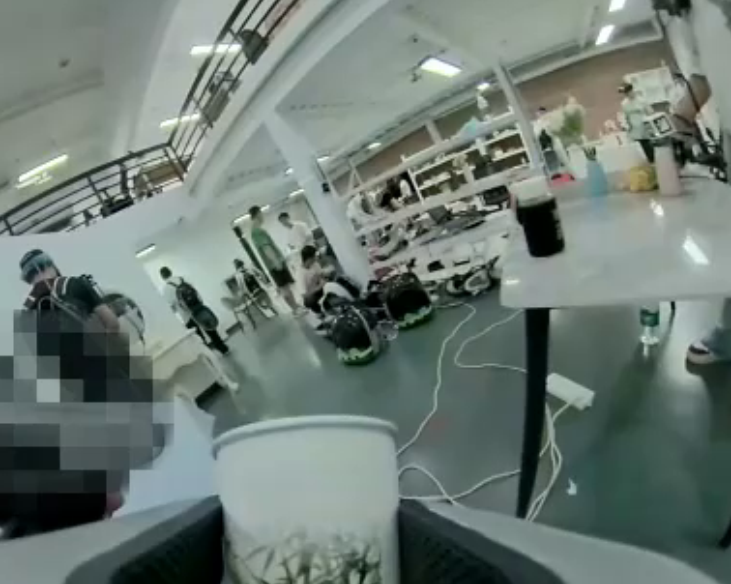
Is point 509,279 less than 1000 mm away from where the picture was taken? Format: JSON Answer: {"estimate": true}
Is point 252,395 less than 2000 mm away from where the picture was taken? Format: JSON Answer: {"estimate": false}
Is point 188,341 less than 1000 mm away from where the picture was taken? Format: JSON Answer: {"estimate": false}
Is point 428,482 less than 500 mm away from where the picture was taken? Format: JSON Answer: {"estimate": false}
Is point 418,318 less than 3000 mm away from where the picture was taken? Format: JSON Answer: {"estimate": true}
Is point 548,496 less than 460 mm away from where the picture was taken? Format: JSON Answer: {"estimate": false}
